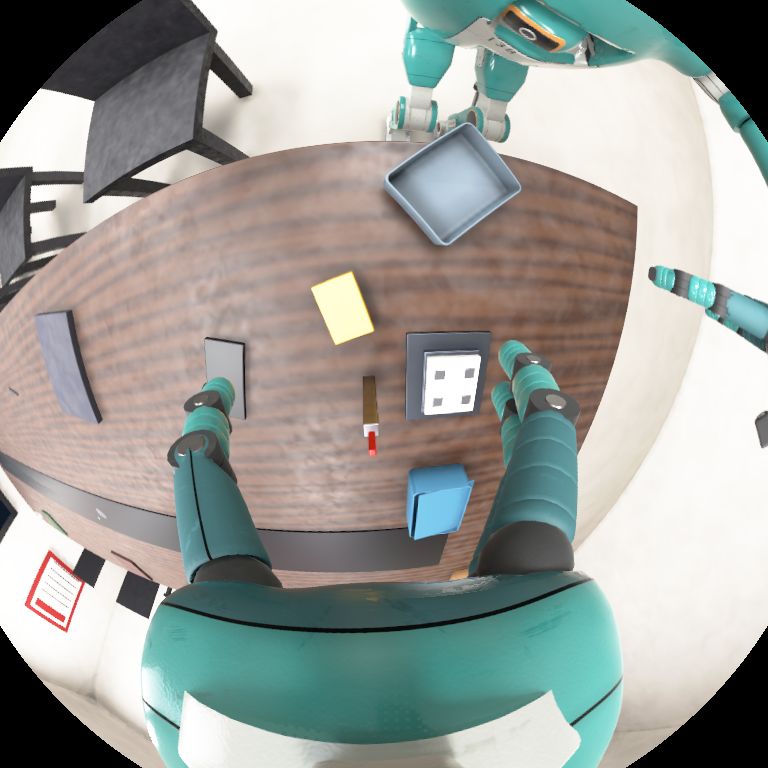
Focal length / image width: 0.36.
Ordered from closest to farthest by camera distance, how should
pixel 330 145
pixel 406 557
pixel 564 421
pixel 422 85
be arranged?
1. pixel 564 421
2. pixel 330 145
3. pixel 422 85
4. pixel 406 557

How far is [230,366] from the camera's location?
402 mm

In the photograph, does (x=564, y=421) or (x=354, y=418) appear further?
(x=354, y=418)

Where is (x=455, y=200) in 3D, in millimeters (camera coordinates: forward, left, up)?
(313, -100, 255)

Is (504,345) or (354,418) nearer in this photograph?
(504,345)

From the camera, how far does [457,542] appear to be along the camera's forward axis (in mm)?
747

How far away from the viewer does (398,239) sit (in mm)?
342

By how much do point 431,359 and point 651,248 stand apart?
6.318 ft

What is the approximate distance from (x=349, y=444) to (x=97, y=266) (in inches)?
25.07

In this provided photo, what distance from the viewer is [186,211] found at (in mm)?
280

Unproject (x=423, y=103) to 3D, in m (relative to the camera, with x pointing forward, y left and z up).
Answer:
(0.408, -0.096, 0.681)

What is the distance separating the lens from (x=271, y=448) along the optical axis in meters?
0.503

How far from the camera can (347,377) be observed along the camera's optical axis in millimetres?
440

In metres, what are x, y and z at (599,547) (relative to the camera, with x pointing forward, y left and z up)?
(2.532, -3.066, -2.326)

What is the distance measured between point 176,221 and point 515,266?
538mm

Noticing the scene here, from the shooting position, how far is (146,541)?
2.435ft

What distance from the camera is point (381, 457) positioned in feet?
1.740

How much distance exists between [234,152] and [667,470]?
4118 millimetres

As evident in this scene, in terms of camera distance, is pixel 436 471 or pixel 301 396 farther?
pixel 436 471

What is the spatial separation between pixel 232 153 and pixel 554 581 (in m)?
1.185

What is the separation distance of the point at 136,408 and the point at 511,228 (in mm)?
809

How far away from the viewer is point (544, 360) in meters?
0.100

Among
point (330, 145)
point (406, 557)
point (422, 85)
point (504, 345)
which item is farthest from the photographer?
point (406, 557)
